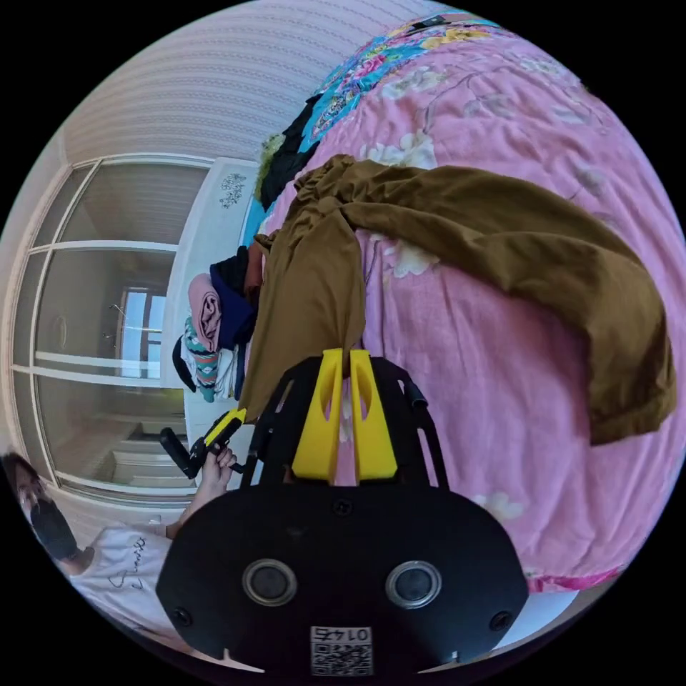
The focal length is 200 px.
Does pixel x=504, y=244 appear closer to the camera than pixel x=219, y=344 in this picture?
1. No
2. Yes
Answer:
2.
Tell me the distance from the camera to pixel x=204, y=294.
1. 49.2 cm
2. 69.4 cm
3. 34.9 cm
4. 98.0 cm
Answer:
2.
Give me the depth of pixel x=499, y=453.
1. 26.7 cm
2. 8.6 cm
3. 18.3 cm
4. 12.5 cm
Answer:
4.
Report the depth value at pixel x=382, y=299.
1. 16.9 cm
2. 25.7 cm
Answer:
2.
